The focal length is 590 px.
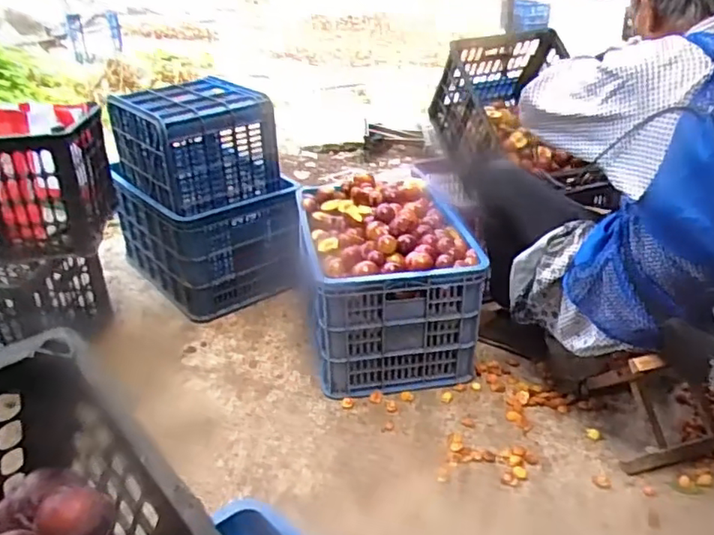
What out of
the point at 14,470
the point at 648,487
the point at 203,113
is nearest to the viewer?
the point at 14,470

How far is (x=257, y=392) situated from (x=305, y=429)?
0.591 feet

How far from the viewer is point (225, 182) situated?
1.685m

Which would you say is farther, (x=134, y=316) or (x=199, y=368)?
(x=134, y=316)

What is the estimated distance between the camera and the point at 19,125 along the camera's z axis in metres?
1.461

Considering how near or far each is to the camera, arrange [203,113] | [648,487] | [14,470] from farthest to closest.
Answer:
1. [203,113]
2. [648,487]
3. [14,470]

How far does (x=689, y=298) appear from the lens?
966mm

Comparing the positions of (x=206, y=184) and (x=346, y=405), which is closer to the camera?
(x=346, y=405)

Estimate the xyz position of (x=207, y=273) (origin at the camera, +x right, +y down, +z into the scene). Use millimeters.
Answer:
(-444, 19, 1766)

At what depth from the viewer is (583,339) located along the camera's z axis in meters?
1.134

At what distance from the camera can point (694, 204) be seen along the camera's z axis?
926mm

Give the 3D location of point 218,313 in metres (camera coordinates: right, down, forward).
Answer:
(-0.392, 0.131, 1.687)

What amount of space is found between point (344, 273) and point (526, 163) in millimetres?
760

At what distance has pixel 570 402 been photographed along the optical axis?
1.288 m

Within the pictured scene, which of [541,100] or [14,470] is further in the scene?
[541,100]

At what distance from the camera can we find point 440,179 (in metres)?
1.857

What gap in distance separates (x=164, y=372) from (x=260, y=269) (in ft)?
1.630

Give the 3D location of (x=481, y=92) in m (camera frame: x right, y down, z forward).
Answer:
(0.381, -0.537, 1.812)

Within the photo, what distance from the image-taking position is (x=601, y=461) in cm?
115.5

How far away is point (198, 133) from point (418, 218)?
2.155ft

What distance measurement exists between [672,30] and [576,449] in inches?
31.73

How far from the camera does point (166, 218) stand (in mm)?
1676

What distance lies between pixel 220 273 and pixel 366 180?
50.9 centimetres
